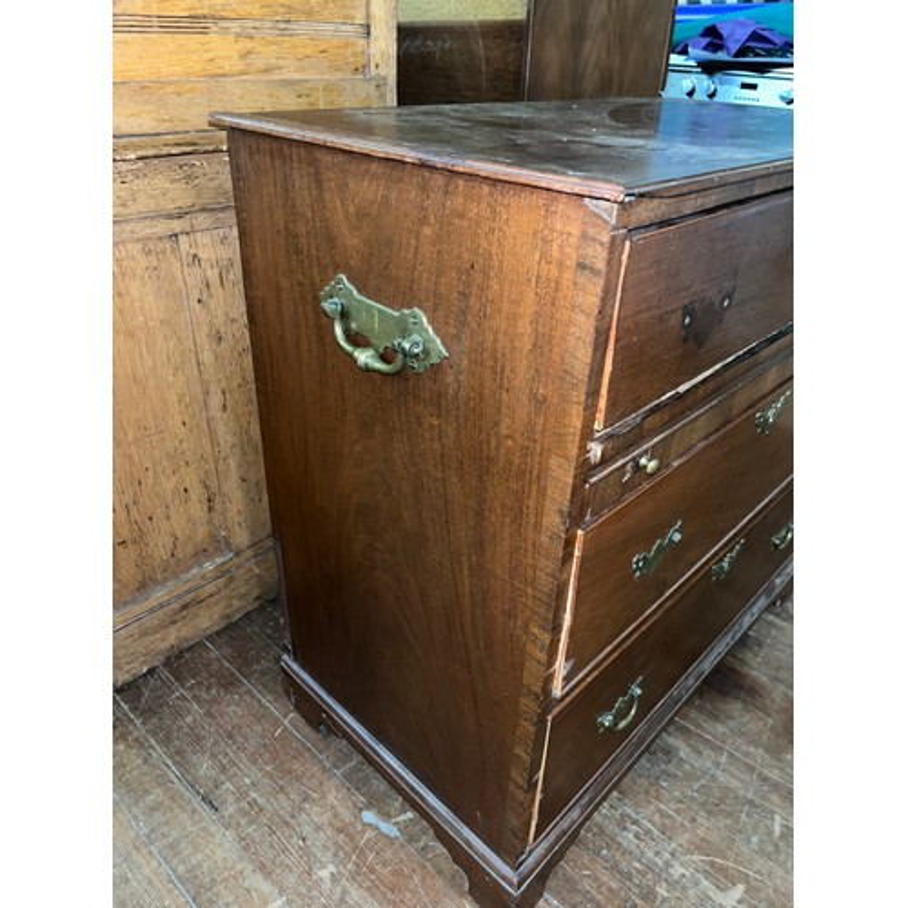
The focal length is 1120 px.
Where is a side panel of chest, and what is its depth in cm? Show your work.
Location: (422, 447)
Edges: (394, 164), (482, 839)
Size in the image = sqrt((482 - 394)^2 + (839 - 164)^2) = 681 px
Actual size: about 64.9 cm
Distance = focal length * actual size / size in the image = 1120 * 64.9 / 681 = 106.7 cm
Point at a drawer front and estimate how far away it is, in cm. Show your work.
Location: (661, 658)
Edges: (538, 829), (789, 483)
Size in the image = sqrt((789 - 538)^2 + (829 - 483)^2) = 427 px
Actual size: about 50.0 cm
Distance = focal length * actual size / size in the image = 1120 * 50.0 / 427 = 131.1 cm
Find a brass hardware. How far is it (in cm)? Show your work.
Location: (380, 331)
Edges: (320, 296), (438, 362)
Size in the image = sqrt((438 - 320)^2 + (362 - 296)^2) = 135 px
Actual size: about 12.3 cm
Distance = focal length * actual size / size in the image = 1120 * 12.3 / 135 = 102.0 cm
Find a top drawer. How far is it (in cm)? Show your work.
Location: (696, 300)
Edges: (596, 420), (790, 193)
Size in the image = sqrt((790 - 596)^2 + (420 - 193)^2) = 299 px
Actual size: about 26.1 cm
Distance = focal length * actual size / size in the image = 1120 * 26.1 / 299 = 97.8 cm
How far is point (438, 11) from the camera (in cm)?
166.5
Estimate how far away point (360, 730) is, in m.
1.356
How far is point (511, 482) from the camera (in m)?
0.984
